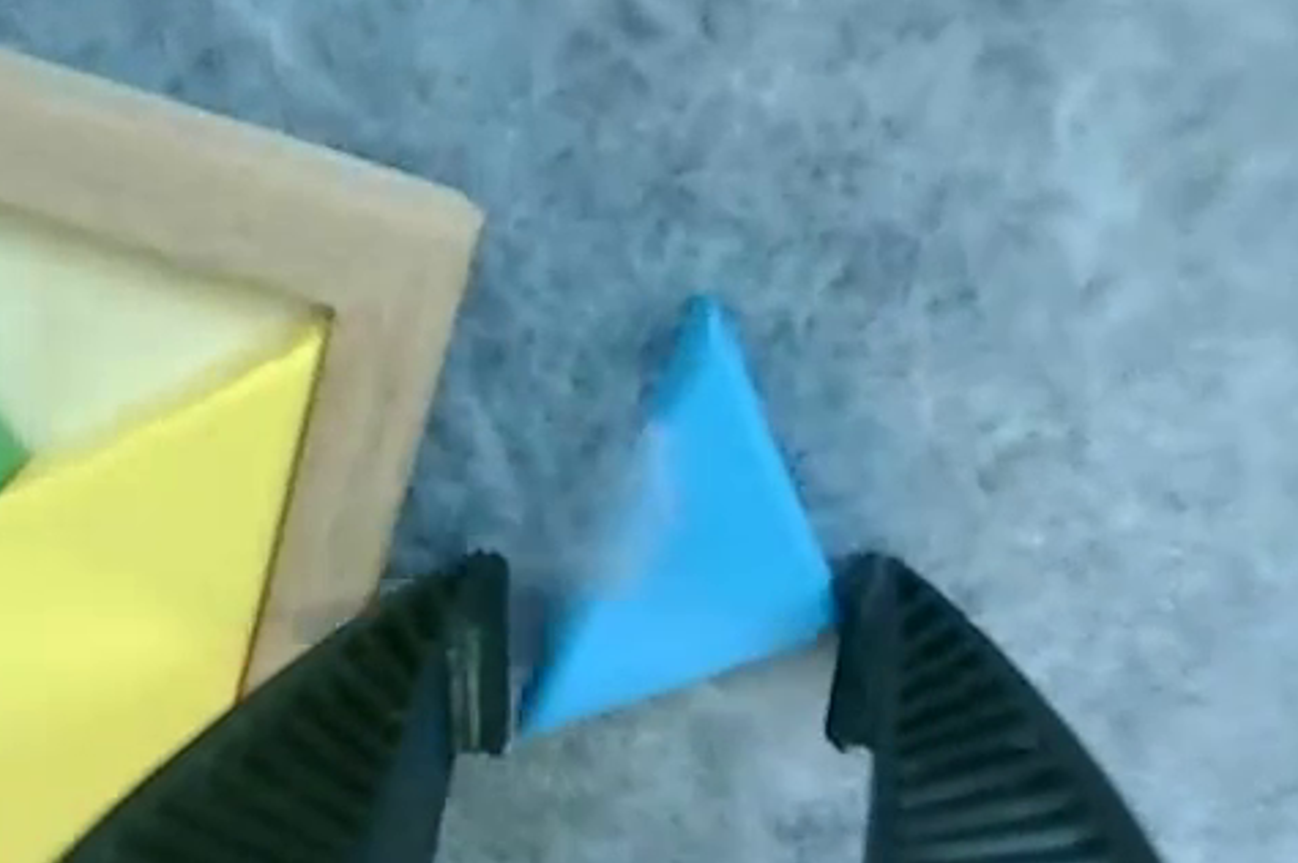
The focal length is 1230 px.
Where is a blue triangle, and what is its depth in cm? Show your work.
Position in the image: (709, 585)
Edges: (618, 517), (832, 609)
Apparent size = sqrt((832 - 618)**2 + (609 - 517)**2) = 233 px
True size ~ 2.3 cm
Distance from the camera = focal length * true size / apparent size = 1230 * 2.3 / 233 = 12.1 cm
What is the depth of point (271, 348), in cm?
10.6
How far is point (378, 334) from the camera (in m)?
0.104
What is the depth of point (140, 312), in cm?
11.0
